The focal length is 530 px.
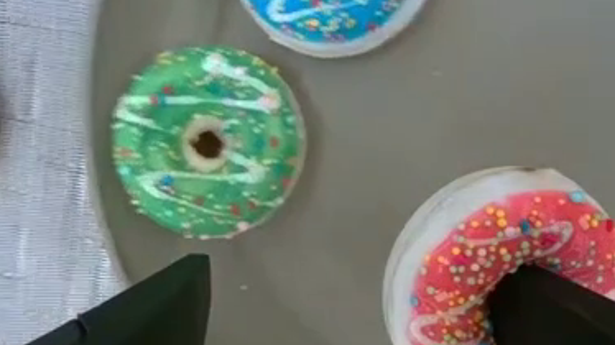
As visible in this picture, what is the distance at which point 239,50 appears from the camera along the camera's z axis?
0.144 meters

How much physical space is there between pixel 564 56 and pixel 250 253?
9.4cm

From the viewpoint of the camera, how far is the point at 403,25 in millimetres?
128

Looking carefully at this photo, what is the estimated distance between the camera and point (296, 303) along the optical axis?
0.148m

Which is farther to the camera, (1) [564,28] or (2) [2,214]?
(2) [2,214]

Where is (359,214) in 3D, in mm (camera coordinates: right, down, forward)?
(14, 11, 144)

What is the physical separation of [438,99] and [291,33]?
4.1 centimetres

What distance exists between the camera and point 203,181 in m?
0.133

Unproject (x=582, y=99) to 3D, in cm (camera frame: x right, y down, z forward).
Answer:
(6.6, -1.8, 12.9)

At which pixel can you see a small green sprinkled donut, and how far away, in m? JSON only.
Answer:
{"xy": [204, 142], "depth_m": 0.135}

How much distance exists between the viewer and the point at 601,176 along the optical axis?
0.427ft

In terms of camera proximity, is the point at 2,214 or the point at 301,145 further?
the point at 2,214

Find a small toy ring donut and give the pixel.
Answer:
(467, 271)

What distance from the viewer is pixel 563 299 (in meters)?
0.081

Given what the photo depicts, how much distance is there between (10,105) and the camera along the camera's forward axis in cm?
17.2

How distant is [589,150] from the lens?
0.427 ft

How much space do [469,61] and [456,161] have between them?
0.025 meters

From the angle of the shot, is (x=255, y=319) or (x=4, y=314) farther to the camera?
(x=4, y=314)

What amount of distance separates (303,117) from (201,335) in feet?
0.221
